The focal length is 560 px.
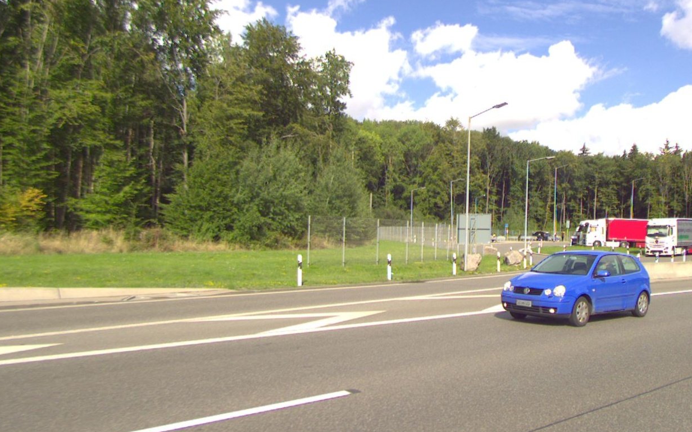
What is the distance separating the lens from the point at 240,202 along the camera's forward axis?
38583 millimetres

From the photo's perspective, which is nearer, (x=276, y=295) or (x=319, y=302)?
(x=319, y=302)

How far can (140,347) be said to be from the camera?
827 cm

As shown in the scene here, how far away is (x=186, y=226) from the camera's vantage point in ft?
125

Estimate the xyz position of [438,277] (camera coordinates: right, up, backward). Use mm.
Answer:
(4234, -2687, -24928)

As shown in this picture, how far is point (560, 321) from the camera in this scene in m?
10.5

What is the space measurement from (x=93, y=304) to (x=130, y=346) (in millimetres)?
6734

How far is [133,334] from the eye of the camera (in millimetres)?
9409

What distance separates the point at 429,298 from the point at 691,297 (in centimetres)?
794

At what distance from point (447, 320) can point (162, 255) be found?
816 inches

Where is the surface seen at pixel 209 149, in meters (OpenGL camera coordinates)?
(-9.40, 4.44, -40.55)

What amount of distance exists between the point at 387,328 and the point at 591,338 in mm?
3446

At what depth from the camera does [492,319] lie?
10829 millimetres

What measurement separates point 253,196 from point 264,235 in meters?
3.12

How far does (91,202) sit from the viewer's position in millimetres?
44334

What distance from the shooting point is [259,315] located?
11978mm

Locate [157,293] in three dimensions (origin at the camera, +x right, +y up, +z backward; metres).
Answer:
(-5.34, -2.14, -16.47)

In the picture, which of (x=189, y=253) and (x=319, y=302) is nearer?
(x=319, y=302)

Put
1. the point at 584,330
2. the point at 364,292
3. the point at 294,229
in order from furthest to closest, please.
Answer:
the point at 294,229 → the point at 364,292 → the point at 584,330

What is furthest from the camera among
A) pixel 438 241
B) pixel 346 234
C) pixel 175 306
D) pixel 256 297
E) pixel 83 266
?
pixel 346 234

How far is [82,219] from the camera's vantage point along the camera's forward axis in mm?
44271

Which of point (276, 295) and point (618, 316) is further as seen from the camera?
point (276, 295)

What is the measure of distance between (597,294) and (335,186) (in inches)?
1535
